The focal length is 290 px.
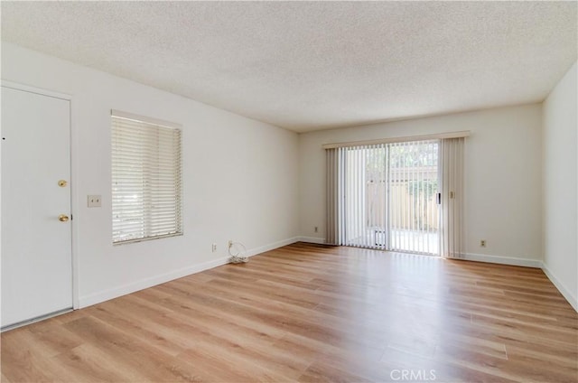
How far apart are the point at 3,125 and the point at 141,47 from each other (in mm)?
1358

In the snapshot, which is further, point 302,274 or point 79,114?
point 302,274

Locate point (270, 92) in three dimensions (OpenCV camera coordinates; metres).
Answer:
(-0.25, -1.33, 3.89)

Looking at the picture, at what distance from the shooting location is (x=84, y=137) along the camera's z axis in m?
3.05

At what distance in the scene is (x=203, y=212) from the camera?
4.39m

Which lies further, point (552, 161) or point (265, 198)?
point (265, 198)

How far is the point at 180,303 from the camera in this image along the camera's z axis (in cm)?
310

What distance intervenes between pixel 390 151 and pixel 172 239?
4.17m

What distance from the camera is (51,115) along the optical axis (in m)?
2.81

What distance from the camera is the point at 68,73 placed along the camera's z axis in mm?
2941

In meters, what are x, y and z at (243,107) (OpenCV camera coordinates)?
(-0.72, -1.34, 4.58)

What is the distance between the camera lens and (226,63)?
300 centimetres

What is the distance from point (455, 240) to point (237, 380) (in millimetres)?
4474

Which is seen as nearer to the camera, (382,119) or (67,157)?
(67,157)

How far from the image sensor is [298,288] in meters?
3.53

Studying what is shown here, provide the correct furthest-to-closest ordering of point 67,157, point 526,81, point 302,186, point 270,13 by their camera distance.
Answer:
point 302,186, point 526,81, point 67,157, point 270,13

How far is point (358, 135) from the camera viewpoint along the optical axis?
235 inches

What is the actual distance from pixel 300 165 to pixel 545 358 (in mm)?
5305

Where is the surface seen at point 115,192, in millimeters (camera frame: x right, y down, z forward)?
(-1997, 16, 3316)

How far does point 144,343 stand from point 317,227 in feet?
15.3

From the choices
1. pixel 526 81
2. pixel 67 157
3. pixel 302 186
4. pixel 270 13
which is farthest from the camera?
pixel 302 186

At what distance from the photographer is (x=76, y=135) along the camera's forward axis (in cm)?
298

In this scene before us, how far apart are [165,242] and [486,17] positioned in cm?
407
